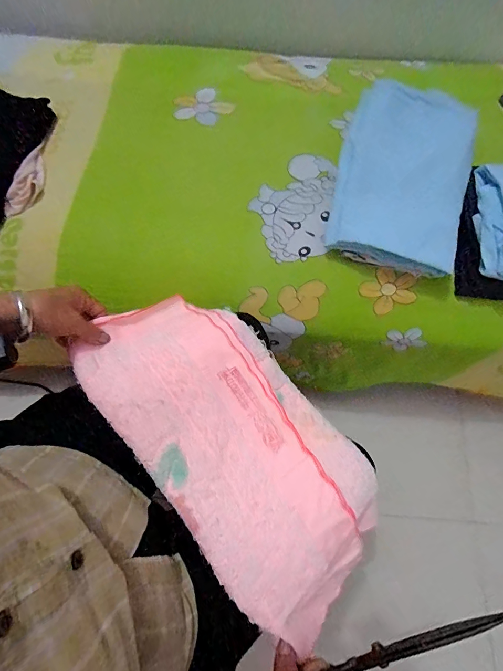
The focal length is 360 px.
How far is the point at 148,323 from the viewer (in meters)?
0.477

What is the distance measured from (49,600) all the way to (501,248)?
23.51 inches

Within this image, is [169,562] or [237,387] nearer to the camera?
[169,562]

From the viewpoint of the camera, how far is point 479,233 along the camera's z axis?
49.8 centimetres

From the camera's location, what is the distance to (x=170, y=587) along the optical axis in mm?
340

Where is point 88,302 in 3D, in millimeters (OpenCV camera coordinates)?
(-198, -41, 442)

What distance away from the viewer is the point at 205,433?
43.1 centimetres

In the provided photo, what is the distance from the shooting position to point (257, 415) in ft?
1.463

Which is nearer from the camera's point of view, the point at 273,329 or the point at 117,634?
the point at 117,634

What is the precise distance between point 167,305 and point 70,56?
1.676 feet

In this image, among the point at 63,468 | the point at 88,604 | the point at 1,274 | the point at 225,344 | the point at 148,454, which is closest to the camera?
the point at 88,604

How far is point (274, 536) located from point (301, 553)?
0.109 feet

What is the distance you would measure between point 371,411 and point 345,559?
0.535 metres

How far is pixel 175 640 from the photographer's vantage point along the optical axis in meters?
0.323

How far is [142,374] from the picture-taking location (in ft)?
1.417

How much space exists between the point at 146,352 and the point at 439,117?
1.759 ft

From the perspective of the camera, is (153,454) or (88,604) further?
(153,454)

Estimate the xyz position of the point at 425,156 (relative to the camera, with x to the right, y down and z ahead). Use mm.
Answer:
(257, -265, 537)

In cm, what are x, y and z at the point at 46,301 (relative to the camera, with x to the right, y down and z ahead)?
(-22.4, -3.7, 39.6)

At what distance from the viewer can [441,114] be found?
53.5cm

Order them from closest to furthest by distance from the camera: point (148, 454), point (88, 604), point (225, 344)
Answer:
1. point (88, 604)
2. point (148, 454)
3. point (225, 344)

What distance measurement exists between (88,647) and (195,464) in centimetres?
20.3

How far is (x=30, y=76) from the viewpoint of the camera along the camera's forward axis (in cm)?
66.6
